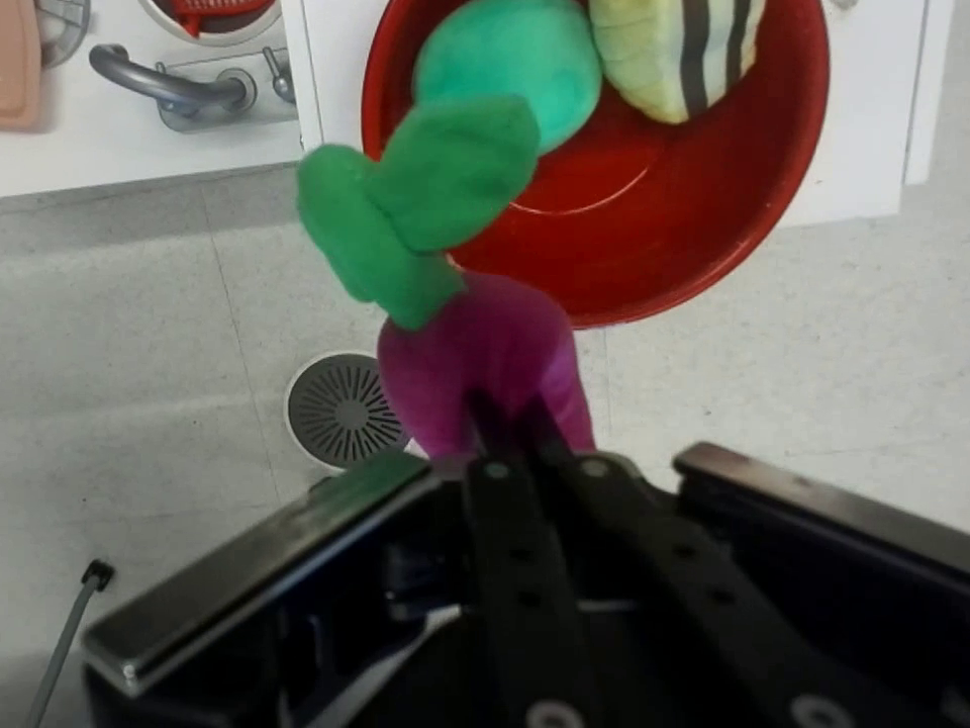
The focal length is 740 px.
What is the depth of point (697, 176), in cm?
29.8
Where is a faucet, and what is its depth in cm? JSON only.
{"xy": [184, 94], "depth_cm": 54.6}
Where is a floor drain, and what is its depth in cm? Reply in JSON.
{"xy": [342, 421], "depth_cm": 131.7}
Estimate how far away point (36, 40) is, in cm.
65.3
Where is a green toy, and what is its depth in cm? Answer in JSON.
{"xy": [458, 163], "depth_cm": 14.9}
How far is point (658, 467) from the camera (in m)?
1.30
